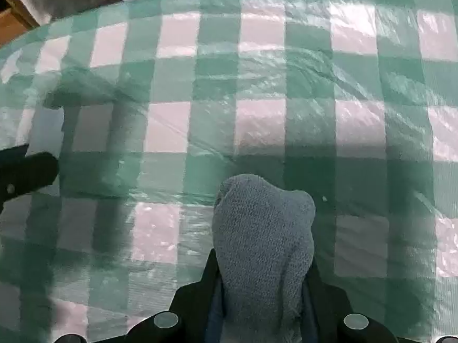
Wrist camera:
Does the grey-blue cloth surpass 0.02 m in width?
Yes.

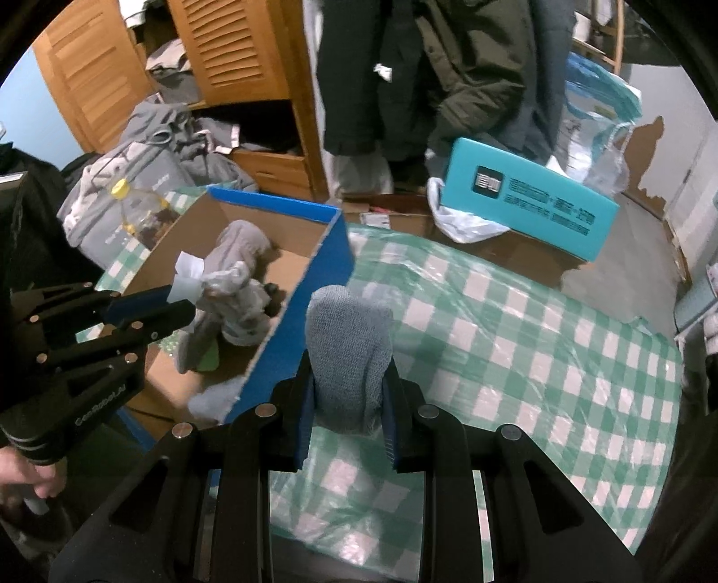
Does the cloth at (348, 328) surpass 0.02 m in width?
Yes.

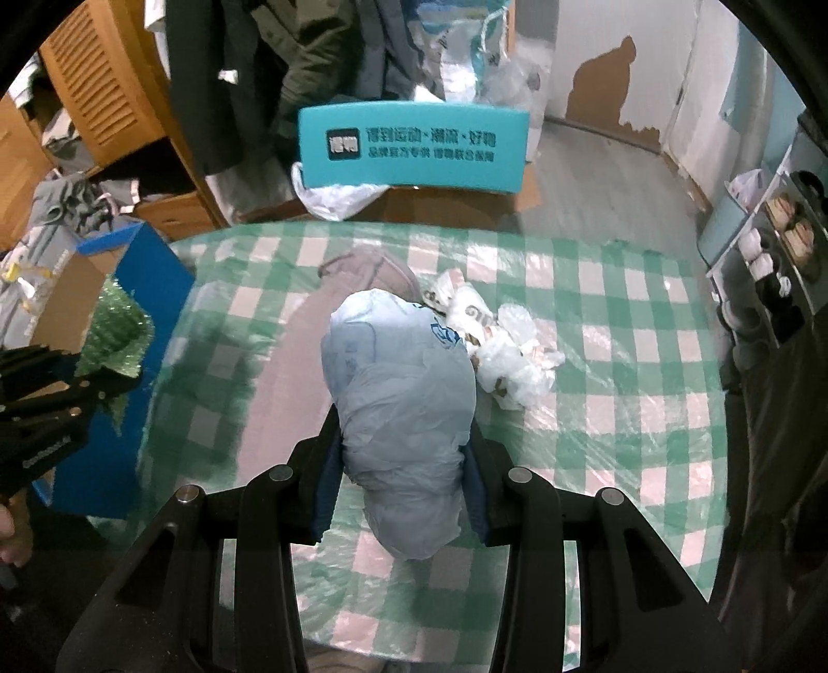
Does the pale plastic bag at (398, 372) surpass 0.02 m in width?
Yes.

